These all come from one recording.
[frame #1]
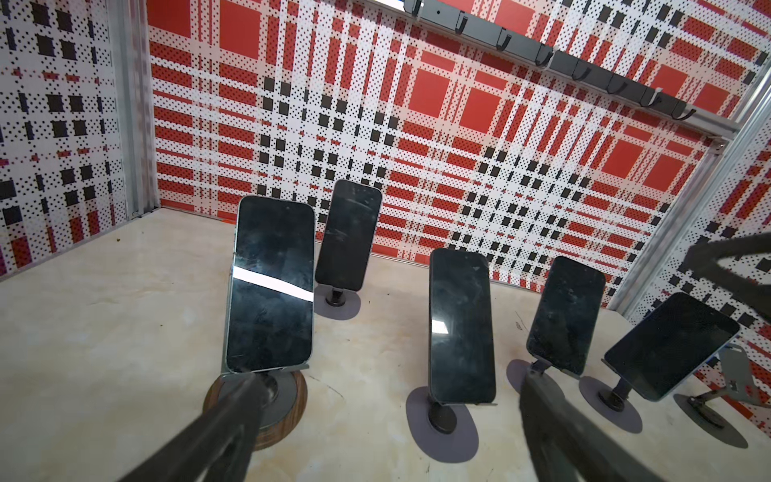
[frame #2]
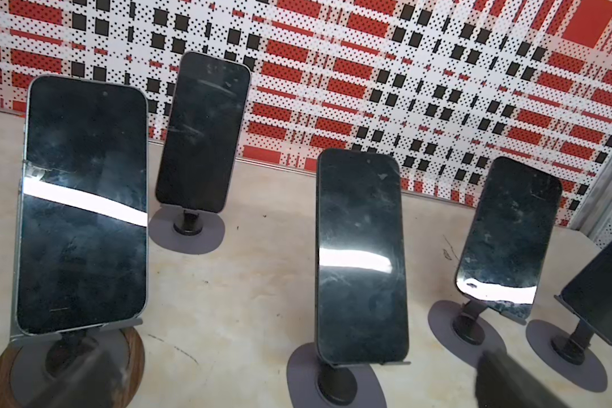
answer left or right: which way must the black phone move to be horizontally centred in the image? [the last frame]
right
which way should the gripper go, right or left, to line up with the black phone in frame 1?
right
